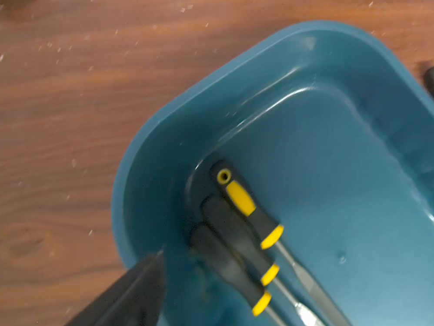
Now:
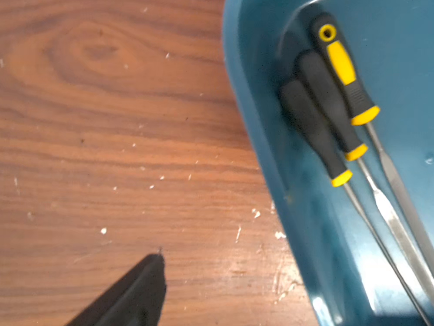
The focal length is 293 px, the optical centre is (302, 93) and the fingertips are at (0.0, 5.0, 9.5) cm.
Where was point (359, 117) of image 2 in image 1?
[266, 240]
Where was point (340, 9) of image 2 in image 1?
[236, 150]
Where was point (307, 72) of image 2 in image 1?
[210, 216]
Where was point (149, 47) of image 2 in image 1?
[73, 229]
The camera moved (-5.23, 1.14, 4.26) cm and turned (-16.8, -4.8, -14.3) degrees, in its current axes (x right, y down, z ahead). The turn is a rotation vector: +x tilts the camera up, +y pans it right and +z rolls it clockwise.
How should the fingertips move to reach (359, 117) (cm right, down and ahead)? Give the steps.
Match in image 1: (266, 240)
Lens distortion: small
With the camera's turn undone = (266, 240) rotated by (16.8, 4.8, 14.3) degrees = (271, 135)
Disparity in x = 271 - 359 = -88 px
Pixels from centre = 271 - 302 = -31 px
Depth = (focal length * move right - pixels from centre * move ahead) / disparity = (293 * (-5.23) - (-31) * 4.26) / (-88) = (-1532.39 - (-132.06)) / (-88) = -1400.33 / (-88) = 15.9 cm
Right of the camera = (x - centre x) * depth / focal length = (359 - 302) * 15.9 / 293 = 3.1 cm
Down from the camera = (y - centre y) * depth / focal length = (117 - 93) * 15.9 / 293 = 1.3 cm
Offset = (right, down, depth) - fingertips = (3.1, 1.3, 15.9) - (0.0, 5.0, 9.5) = (3.1, -3.7, 6.4) cm
Would closing now pinch that exact spot? no
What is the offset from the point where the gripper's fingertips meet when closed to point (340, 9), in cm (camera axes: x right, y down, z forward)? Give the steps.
Match in image 1: (236, 150)
Lens distortion: small
With the camera's turn undone = (236, 150) rotated by (16.8, 4.8, 14.3) degrees = (260, 49)
Disparity in x = 260 - 340 = -80 px
Pixels from centre = 260 - 302 = -42 px
Depth = (focal length * move right - pixels from centre * move ahead) / disparity = (293 * (-5.23) - (-42) * 4.26) / (-80) = (-1532.39 - (-178.92)) / (-80) = -1353.47 / (-80) = 16.9 cm
Right of the camera ≈ 2.2 cm
Down from the camera ≈ -4.5 cm
Offset = (right, down, depth) - fingertips = (2.2, -4.5, 16.9) - (0.0, 5.0, 9.5) = (2.2, -9.5, 7.4) cm
Would closing now pinch that exact spot? no
